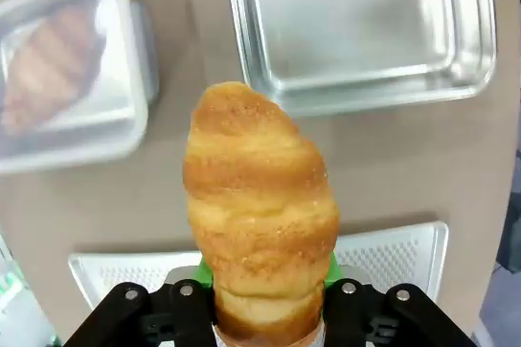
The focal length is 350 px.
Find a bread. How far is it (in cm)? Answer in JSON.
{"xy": [259, 238], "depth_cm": 9.7}
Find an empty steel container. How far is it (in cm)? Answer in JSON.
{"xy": [364, 7], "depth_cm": 25.5}
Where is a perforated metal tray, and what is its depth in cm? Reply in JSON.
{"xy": [392, 256], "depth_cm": 33.2}
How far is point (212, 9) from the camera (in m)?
0.26
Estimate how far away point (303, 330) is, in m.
0.10
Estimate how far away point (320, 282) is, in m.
0.11
